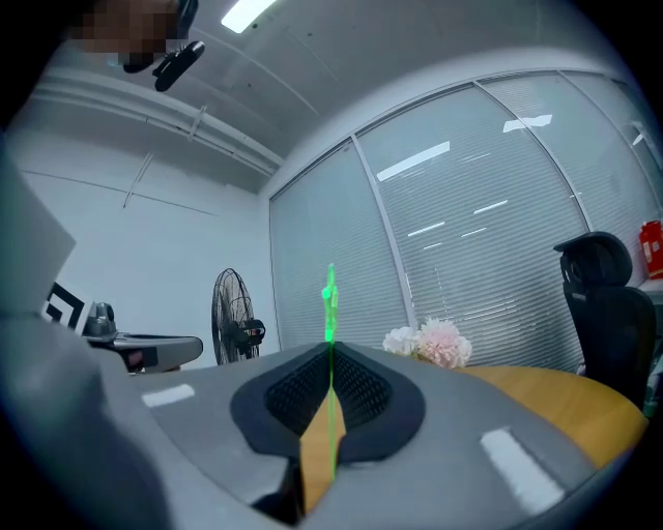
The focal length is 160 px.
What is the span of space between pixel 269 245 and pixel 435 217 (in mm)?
1428

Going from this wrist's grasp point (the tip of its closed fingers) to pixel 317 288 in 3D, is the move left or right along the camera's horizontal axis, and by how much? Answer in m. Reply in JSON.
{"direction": "left", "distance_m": 0.089}

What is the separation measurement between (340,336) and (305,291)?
0.430 meters

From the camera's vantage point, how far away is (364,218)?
0.959 meters

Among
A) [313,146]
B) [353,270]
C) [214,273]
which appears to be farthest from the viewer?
[313,146]

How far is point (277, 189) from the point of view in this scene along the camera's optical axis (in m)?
1.590

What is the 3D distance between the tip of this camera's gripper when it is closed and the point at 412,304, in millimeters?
762

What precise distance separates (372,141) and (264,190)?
4.628ft

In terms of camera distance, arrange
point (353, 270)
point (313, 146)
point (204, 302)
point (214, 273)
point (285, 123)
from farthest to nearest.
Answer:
point (285, 123), point (313, 146), point (214, 273), point (204, 302), point (353, 270)

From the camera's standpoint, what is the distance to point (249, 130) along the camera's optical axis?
1646mm

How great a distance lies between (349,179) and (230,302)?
1194mm

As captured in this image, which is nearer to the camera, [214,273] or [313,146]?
[214,273]

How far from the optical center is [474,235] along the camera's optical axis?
0.585 metres

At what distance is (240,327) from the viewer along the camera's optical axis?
2.664 ft

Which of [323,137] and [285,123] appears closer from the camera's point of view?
[323,137]

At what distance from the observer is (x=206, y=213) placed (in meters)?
1.320

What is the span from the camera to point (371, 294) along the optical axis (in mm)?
868

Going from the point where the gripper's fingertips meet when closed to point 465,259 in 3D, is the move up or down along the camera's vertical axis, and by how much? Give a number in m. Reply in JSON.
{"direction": "up", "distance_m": 0.076}

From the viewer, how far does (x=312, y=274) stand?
3.788ft

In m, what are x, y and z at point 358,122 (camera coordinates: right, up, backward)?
(0.241, 1.223, -1.071)

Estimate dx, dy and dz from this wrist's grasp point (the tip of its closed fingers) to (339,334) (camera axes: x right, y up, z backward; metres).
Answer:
(0.060, -0.398, -0.843)

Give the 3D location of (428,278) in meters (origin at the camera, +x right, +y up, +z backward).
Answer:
(0.478, -0.072, -0.697)

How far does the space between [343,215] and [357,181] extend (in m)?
0.270

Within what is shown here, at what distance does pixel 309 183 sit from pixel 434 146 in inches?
40.45

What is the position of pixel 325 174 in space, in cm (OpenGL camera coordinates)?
(-4.3, 76.2, -122.3)

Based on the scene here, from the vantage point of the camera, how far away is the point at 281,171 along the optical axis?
5.389 ft

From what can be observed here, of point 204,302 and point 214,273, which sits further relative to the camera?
point 214,273
